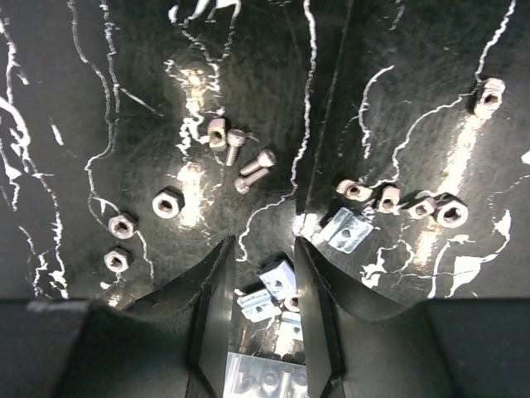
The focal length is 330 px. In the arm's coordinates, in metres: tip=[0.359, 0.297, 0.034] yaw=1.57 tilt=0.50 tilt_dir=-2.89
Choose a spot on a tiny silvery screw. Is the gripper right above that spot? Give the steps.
Tiny silvery screw: at (266, 159)
Spot straight below the gripper: (270, 223)
Gap right in the picture ≈ -0.002 m
Gap up in the picture ≈ 0.035 m
Picture right, in the arm's axes = (cos(yaw), sin(yaw)) = (cos(1.57), sin(1.57)) = (0.001, 1.000)
Picture up, in the arm's axes = (-sin(yaw), cos(yaw)) = (-1.000, 0.001)
Move = gap right × picture right + gap up × picture up = -0.002 × (0.001, 1.000) + 0.035 × (-1.000, 0.001) = (-0.035, -0.002) m
Target = tip + move = (0.359, 0.297) + (-0.035, -0.002) = (0.324, 0.295) m
Distance to move = √((-0.035)² + (-0.002)²) = 0.035 m
Lined up (within 0.02 m)? 0.035 ≥ 0.02, so no
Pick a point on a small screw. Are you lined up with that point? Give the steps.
Small screw: at (242, 182)
Spot straight below the gripper: (270, 223)
Gap right in the picture ≈ -0.013 m
Gap up in the picture ≈ 0.023 m
Picture right, in the arm's axes = (cos(yaw), sin(yaw)) = (cos(1.57), sin(1.57)) = (0.001, 1.000)
Picture up, in the arm's axes = (-sin(yaw), cos(yaw)) = (-1.000, 0.001)
Move = gap right × picture right + gap up × picture up = -0.013 × (0.001, 1.000) + 0.023 × (-1.000, 0.001) = (-0.023, -0.013) m
Target = tip + move = (0.359, 0.297) + (-0.023, -0.013) = (0.336, 0.284) m
Distance to move = √((-0.023)² + (-0.013)²) = 0.026 m
Lined up (within 0.02 m)? 0.026 ≥ 0.02, so no
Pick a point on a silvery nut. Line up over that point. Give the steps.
Silvery nut: at (117, 260)
Spot straight below the gripper: (270, 223)
Gap right in the picture ≈ -0.093 m
Gap up in the picture ≈ -0.030 m
Picture right, in the arm's axes = (cos(yaw), sin(yaw)) = (cos(1.57), sin(1.57)) = (0.001, 1.000)
Picture up, in the arm's axes = (-sin(yaw), cos(yaw)) = (-1.000, 0.001)
Move = gap right × picture right + gap up × picture up = -0.093 × (0.001, 1.000) + (-0.030) × (-1.000, 0.001) = (0.030, -0.093) m
Target = tip + move = (0.359, 0.297) + (0.030, -0.093) = (0.389, 0.204) m
Distance to move = √(0.030² + (-0.093)²) = 0.098 m
Lined up before moving (within 0.02 m)? 0.098 ≥ 0.02, so no
